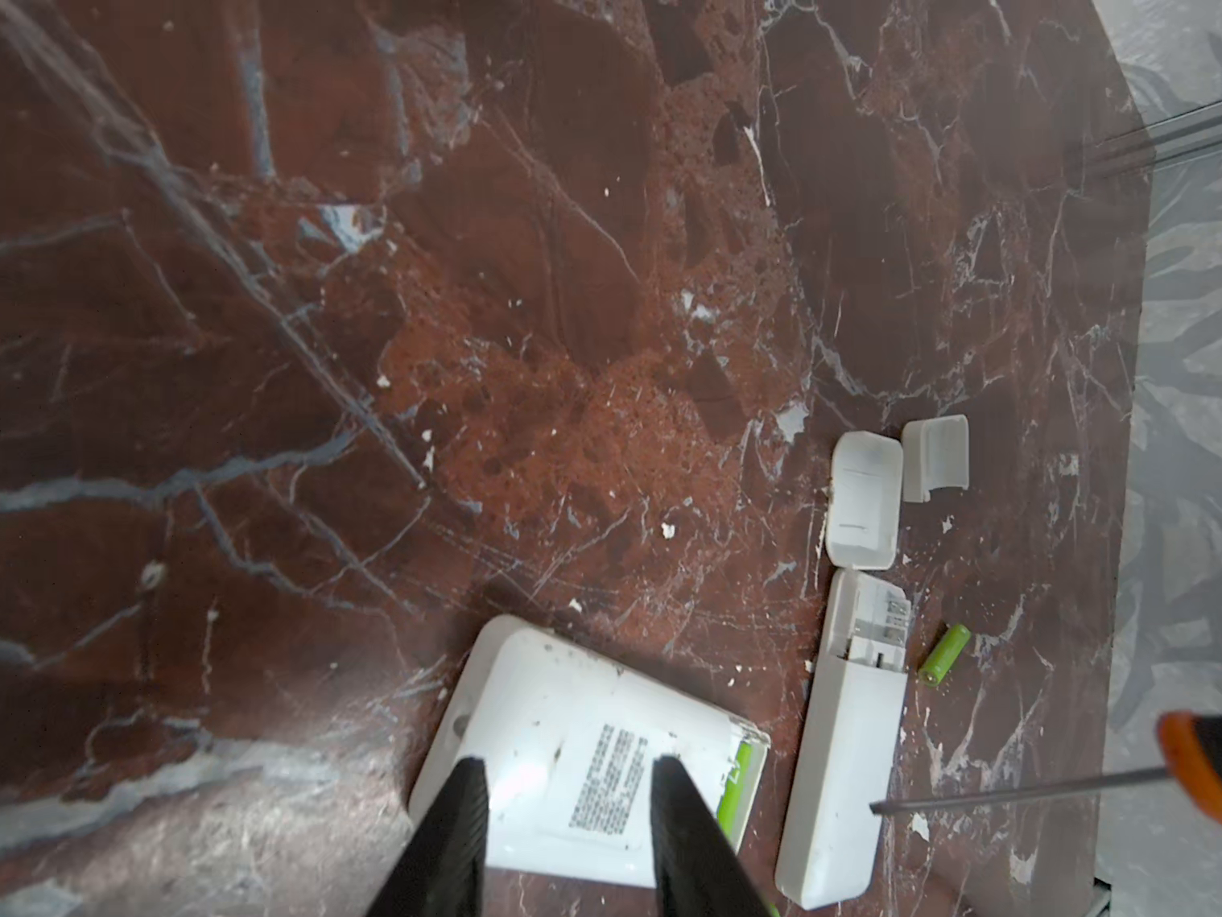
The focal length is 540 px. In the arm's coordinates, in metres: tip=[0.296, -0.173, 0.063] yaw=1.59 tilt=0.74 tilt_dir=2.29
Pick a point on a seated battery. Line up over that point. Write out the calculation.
Seated battery: pixel (739, 782)
Going straight down, the gripper lands at: (463, 710)
Gap right in the image ~ 0.100 m
Gap up in the image ~ -0.047 m
Image right, in the arm's axes = (cos(yaw), sin(yaw)) = (cos(1.59), sin(1.59)) = (-0.019, 1.000)
Image up, in the arm's axes = (-sin(yaw), cos(yaw)) = (-1.000, -0.019)
Move = gap right * image right + gap up * image up = 0.100 * (-0.019, 1.000) + (-0.047) * (-1.000, -0.019) = (0.045, 0.101) m
New position = tip + move = (0.296, -0.173) + (0.045, 0.101) = (0.341, -0.072) m
Distance to move = sqrt(0.045**2 + 0.101**2) = 0.111 m
Already lined up (within 0.02 m)? 0.111 >= 0.02, so no
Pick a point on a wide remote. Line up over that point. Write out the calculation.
Wide remote: pixel (526, 710)
Going straight down, the gripper lands at: (463, 710)
Gap right in the image ~ 0.014 m
Gap up in the image ~ -0.001 m
Image right, in the arm's axes = (cos(yaw), sin(yaw)) = (cos(1.59), sin(1.59)) = (-0.019, 1.000)
Image up, in the arm's axes = (-sin(yaw), cos(yaw)) = (-1.000, -0.019)
Move = gap right * image right + gap up * image up = 0.014 * (-0.019, 1.000) + (-0.001) * (-1.000, -0.019) = (0.001, 0.014) m
New position = tip + move = (0.296, -0.173) + (0.001, 0.014) = (0.297, -0.159) m
Distance to move = sqrt(0.001**2 + 0.014**2) = 0.014 m
Already lined up (within 0.02 m)? 0.014 < 0.02, so yes
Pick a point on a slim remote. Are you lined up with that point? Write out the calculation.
Slim remote: pixel (840, 754)
Going straight down, the gripper lands at: (463, 710)
Gap right in the image ~ 0.161 m
Gap up in the image ~ -0.054 m
Image right, in the arm's axes = (cos(yaw), sin(yaw)) = (cos(1.59), sin(1.59)) = (-0.019, 1.000)
Image up, in the arm's axes = (-sin(yaw), cos(yaw)) = (-1.000, -0.019)
Move = gap right * image right + gap up * image up = 0.161 * (-0.019, 1.000) + (-0.054) * (-1.000, -0.019) = (0.051, 0.162) m
New position = tip + move = (0.296, -0.173) + (0.051, 0.162) = (0.347, -0.011) m
Distance to move = sqrt(0.051**2 + 0.162**2) = 0.170 m
Lined up (within 0.02 m)? 0.170 >= 0.02, so no
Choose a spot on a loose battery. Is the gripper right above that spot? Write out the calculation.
Loose battery: pixel (944, 654)
Going straight down, the gripper lands at: (463, 710)
Gap right in the image ~ 0.280 m
Gap up in the image ~ -0.039 m, ignoring height (the point only appears above the landing spot because of the viewpoint)
Image right, in the arm's axes = (cos(yaw), sin(yaw)) = (cos(1.59), sin(1.59)) = (-0.019, 1.000)
Image up, in the arm's axes = (-sin(yaw), cos(yaw)) = (-1.000, -0.019)
Move = gap right * image right + gap up * image up = 0.280 * (-0.019, 1.000) + (-0.039) * (-1.000, -0.019) = (0.034, 0.281) m
New position = tip + move = (0.296, -0.173) + (0.034, 0.281) = (0.330, 0.108) m
Distance to move = sqrt(0.034**2 + 0.281**2) = 0.283 m
Lined up (within 0.02 m)? 0.283 >= 0.02, so no
